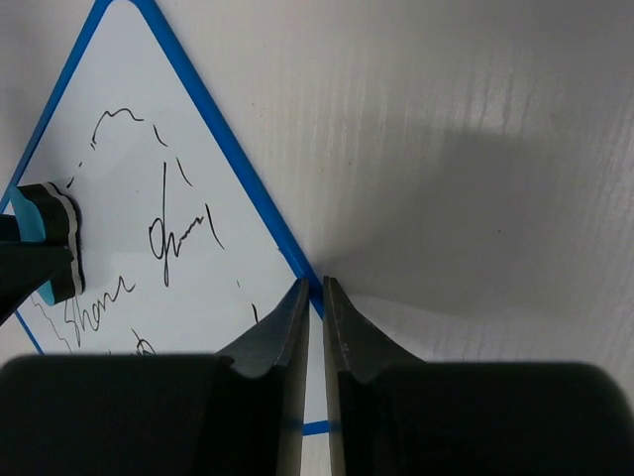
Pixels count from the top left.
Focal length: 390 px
**Question:** The surface at (617, 128) or the surface at (114, 85), which one's closer?
**Answer:** Checking the surface at (114, 85) against the surface at (617, 128), the one with less depth is the surface at (617, 128).

**Question:** What is the range offset of the surface at (248, 148) behind the surface at (329, 44)?
**Answer:** The depth of the surface at (248, 148) minus the depth of the surface at (329, 44) comes out to 2.9 centimeters.

**Question:** Please compute the straight-line distance between the surface at (229, 259) and the surface at (329, 44).
**Answer:** Taking depth into account, the surface at (229, 259) and the surface at (329, 44) are 9.8 centimeters apart.

**Question:** Guess how far the surface at (376, 339) is from the lens.
**Answer:** In this image, the depth of the surface at (376, 339) is roughly 8.9 centimeters.

